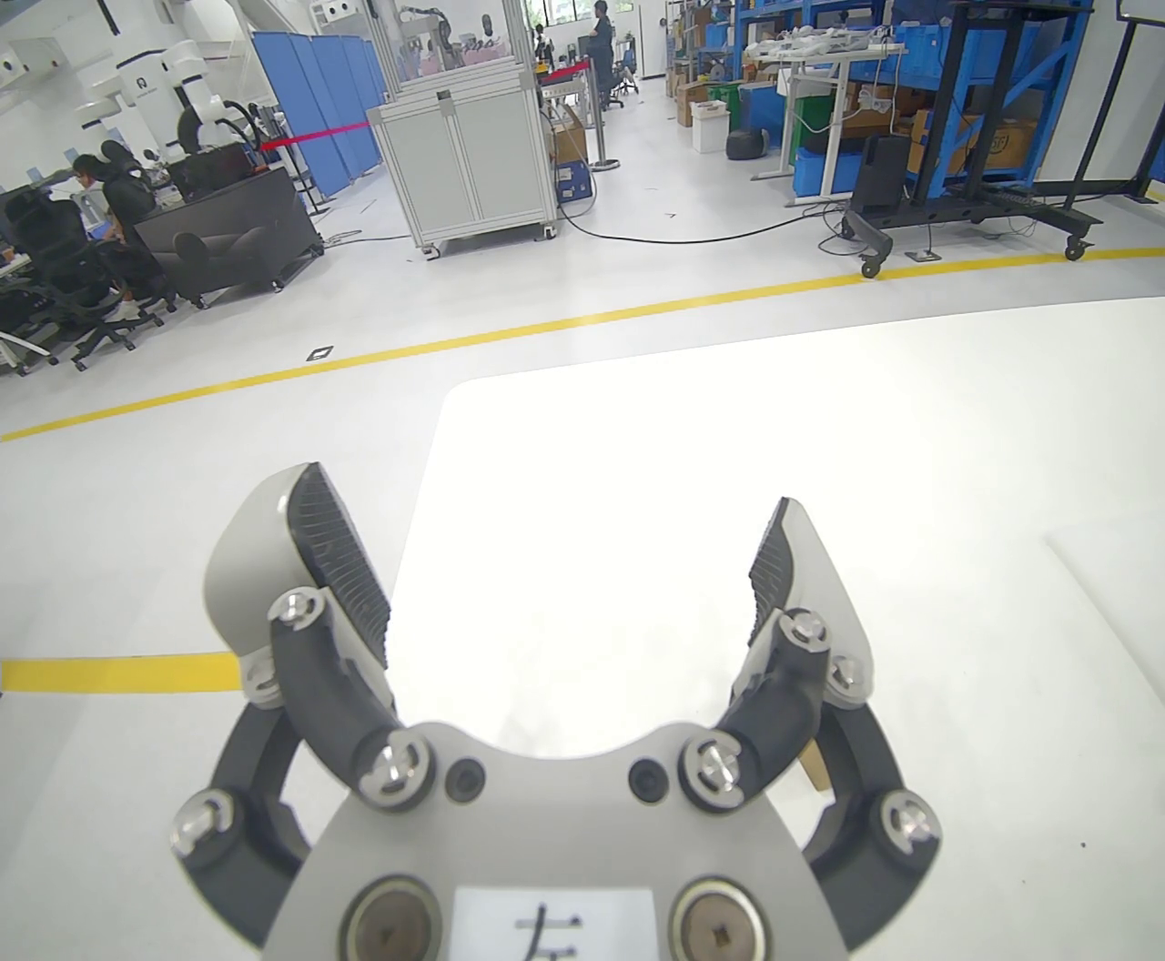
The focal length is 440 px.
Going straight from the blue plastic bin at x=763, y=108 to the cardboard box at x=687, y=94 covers 147.8 centimetres.
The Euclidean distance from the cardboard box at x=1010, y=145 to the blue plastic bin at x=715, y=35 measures 414.0 centimetres.
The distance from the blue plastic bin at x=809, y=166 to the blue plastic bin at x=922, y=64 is 77.9 centimetres.
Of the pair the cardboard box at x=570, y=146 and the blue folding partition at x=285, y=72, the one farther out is the blue folding partition.
